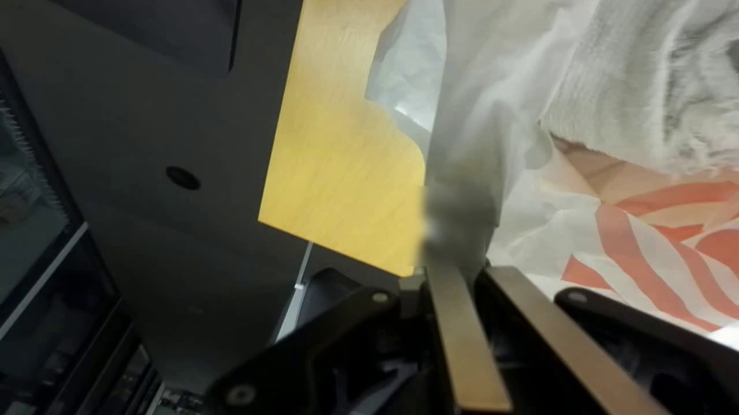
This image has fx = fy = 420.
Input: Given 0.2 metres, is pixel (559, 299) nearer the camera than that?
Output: Yep
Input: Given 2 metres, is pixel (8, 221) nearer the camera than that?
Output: Nope
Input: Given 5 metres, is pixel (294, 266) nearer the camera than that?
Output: Yep
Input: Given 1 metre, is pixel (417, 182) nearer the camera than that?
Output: Yep
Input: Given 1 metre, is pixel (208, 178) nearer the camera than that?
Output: Nope
